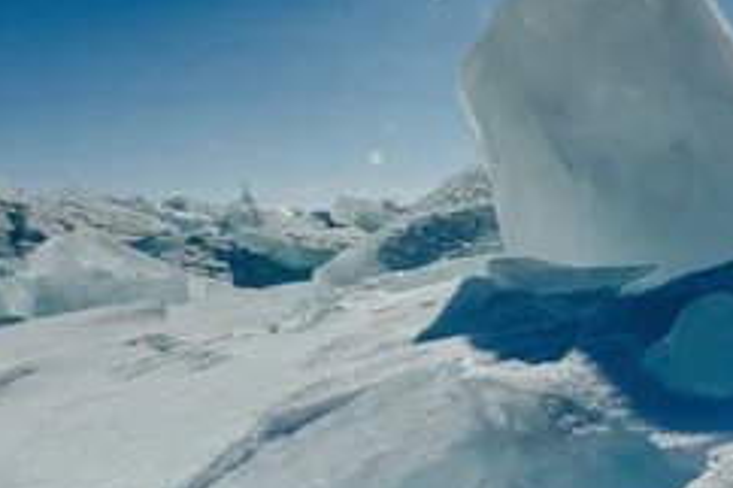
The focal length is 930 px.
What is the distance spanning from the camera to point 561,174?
3684 millimetres

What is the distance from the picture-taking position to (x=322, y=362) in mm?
3598

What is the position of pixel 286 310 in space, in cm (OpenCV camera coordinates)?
(-60, 49, 704)

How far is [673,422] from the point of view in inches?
80.5

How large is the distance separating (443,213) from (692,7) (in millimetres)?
5661

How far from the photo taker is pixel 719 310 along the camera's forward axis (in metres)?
2.35

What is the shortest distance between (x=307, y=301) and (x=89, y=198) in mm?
14124

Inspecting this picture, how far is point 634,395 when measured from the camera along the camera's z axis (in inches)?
85.8

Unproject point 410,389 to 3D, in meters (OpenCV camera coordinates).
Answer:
(0.10, 0.32, 2.08)

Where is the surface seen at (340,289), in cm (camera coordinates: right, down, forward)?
(-20, 34, 716)

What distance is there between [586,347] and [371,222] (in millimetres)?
16578

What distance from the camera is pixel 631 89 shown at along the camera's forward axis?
3495 millimetres

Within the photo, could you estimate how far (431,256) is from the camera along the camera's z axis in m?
8.28

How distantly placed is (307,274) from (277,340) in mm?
8649

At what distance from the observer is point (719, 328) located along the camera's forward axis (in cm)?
233

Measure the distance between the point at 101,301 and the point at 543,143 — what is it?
22.9 feet

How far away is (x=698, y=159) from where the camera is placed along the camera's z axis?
3415mm
